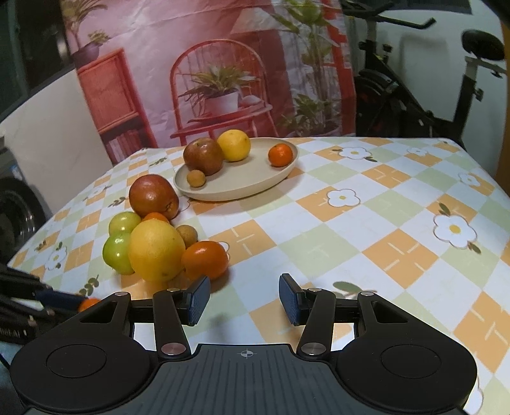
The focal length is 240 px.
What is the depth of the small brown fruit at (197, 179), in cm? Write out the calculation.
True size ~ 3.0 cm
Endpoints: (186, 179), (206, 179)
Size in pixels = 206 - 186 = 20 px
Distance from the camera = focal length * true size / size in pixels = 240 * 3.0 / 20 = 36.0 cm
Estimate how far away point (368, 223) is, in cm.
21.9
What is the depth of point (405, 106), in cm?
88.3
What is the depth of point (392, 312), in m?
0.070
